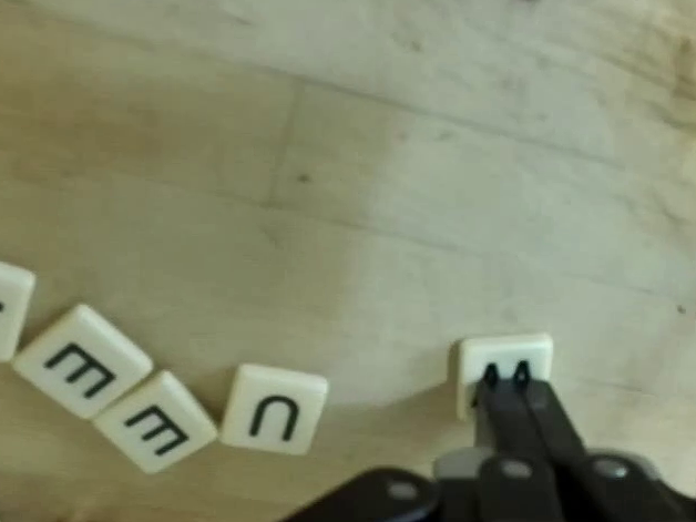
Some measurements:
For the pale block at (84,364), the width is 1.8 cm.
The estimated depth of the pale block at (84,364) from the camera is 15.3 cm.
